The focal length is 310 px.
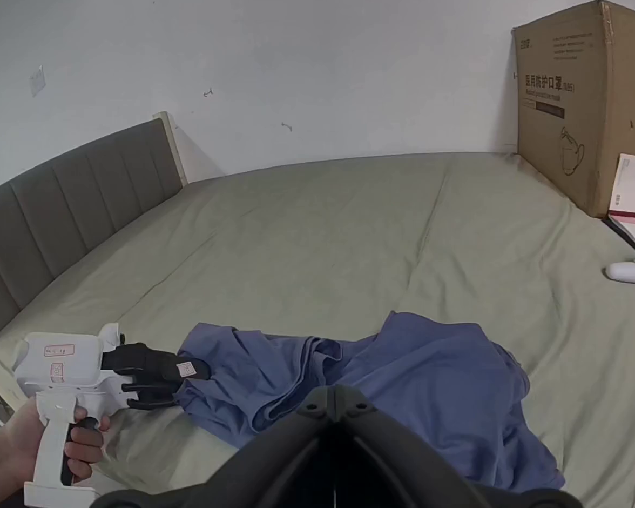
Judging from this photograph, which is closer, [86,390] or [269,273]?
[86,390]

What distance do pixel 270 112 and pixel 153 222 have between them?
2.098ft

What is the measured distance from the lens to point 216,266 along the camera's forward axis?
0.601 meters

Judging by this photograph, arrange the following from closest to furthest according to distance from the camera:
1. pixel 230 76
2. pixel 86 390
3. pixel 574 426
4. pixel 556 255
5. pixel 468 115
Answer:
pixel 574 426 < pixel 86 390 < pixel 556 255 < pixel 468 115 < pixel 230 76

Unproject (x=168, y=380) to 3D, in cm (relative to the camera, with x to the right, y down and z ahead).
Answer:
(-16.3, 13.5, 28.9)

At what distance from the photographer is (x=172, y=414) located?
30.6 centimetres

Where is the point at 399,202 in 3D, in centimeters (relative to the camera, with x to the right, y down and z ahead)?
(19.7, -12.3, 71.2)

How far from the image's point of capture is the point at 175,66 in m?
1.143

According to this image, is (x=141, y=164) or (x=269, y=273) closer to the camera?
(x=269, y=273)

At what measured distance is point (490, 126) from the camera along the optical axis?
0.996m

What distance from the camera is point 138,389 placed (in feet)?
0.914

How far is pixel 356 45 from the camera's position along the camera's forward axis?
968mm

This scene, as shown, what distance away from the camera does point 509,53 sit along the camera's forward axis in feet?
2.721

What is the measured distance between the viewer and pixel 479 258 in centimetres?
46.1

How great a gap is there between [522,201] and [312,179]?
2.114 ft

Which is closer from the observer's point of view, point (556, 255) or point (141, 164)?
point (556, 255)

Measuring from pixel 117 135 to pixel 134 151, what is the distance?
0.339ft

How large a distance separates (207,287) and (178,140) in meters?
1.118

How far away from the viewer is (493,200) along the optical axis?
642 mm

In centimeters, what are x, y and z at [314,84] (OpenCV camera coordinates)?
(-1.6, -66.0, 108.3)

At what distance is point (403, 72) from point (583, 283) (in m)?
0.960

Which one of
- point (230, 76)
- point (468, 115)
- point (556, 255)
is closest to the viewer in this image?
point (556, 255)

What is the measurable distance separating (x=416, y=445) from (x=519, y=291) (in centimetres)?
40.5
